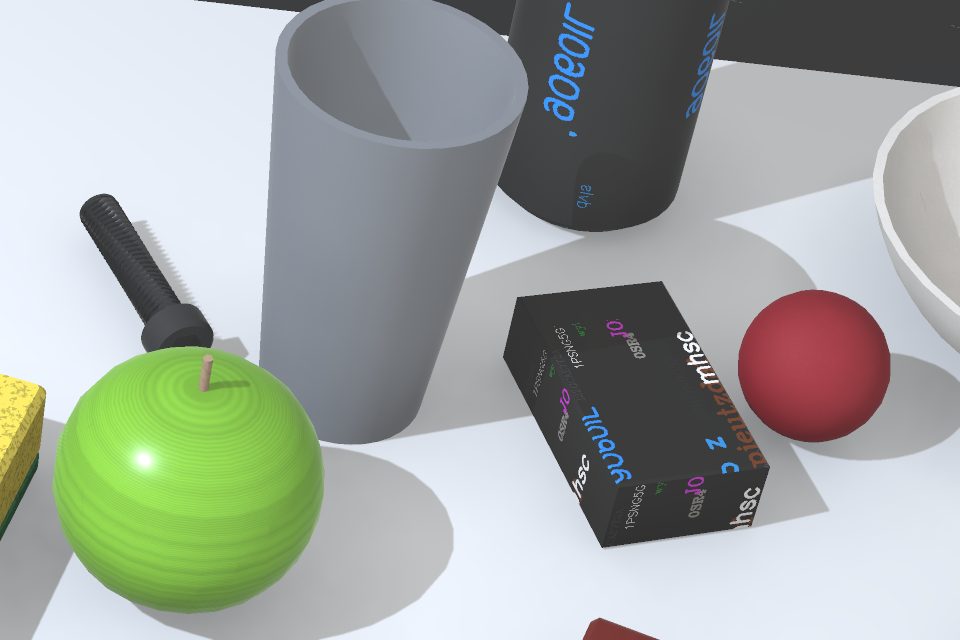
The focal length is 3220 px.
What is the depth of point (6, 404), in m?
0.83
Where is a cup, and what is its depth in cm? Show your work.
Location: (377, 200)
Opposite edges: (267, 216), (481, 227)
Span in pixels = √((481 - 267)² + (227 - 216)²) = 214 px
Physical span ≈ 5.6 cm
Depth = focal length × physical span / span in pixels = 3220 × 5.6 / 214 = 84.3 cm
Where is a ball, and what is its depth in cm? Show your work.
Location: (814, 366)
Opposite edges: (738, 366), (890, 366)
Span in pixels = 890 - 738 = 152 px
Physical span ≈ 4.2 cm
Depth = focal length × physical span / span in pixels = 3220 × 4.2 / 152 = 89.0 cm
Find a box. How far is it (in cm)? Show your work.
Location: (634, 413)
Opposite edges: (553, 453), (713, 370)
Span in pixels = √((713 - 553)² + (453 - 370)²) = 180 px
Physical span ≈ 5.0 cm
Depth = focal length × physical span / span in pixels = 3220 × 5.0 / 180 = 89.4 cm
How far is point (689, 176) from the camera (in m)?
1.00
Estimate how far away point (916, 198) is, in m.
0.97
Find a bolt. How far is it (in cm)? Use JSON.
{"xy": [143, 279], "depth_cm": 89.4}
